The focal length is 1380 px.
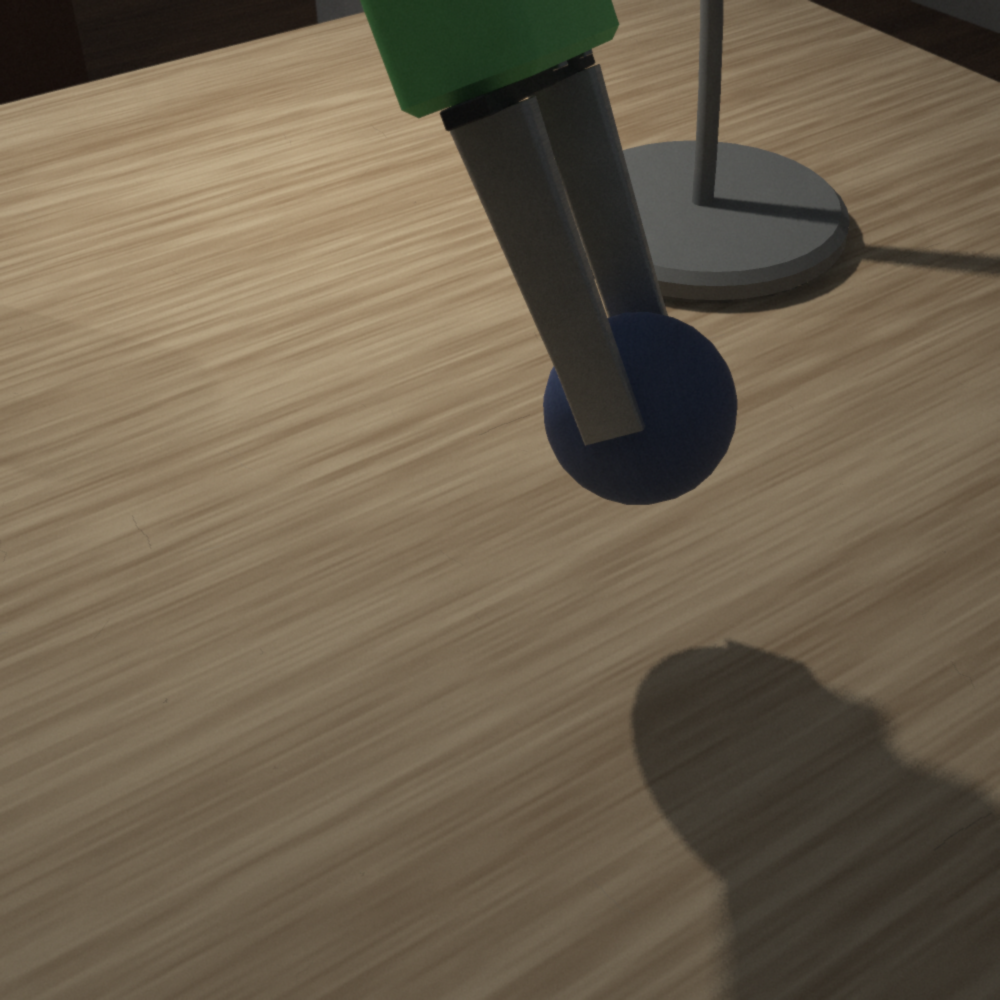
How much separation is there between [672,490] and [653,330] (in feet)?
0.177

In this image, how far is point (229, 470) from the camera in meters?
0.593

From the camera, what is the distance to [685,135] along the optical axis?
83.2 centimetres

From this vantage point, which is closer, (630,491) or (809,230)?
(630,491)

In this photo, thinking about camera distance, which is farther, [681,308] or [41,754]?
[681,308]

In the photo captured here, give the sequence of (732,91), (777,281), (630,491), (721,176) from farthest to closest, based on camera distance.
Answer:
(732,91) > (721,176) > (777,281) > (630,491)

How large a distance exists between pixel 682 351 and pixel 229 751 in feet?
0.673

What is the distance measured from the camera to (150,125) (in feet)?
2.799

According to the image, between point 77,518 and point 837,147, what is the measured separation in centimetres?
49.7

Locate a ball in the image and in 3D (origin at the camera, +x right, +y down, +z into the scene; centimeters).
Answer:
(669, 408), at (5.5, -3.0, 44.7)

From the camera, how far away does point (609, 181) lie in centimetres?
48.8

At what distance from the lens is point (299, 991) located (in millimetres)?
407

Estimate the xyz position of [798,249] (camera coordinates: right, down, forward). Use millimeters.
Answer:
(149, -125, 693)

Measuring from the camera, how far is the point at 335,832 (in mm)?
450

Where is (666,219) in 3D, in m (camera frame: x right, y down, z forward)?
(0.086, -0.145, 0.718)

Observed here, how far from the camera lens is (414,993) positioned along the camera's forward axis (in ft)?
1.331

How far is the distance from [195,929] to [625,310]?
256 millimetres

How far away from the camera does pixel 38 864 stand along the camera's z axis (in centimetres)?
44.2
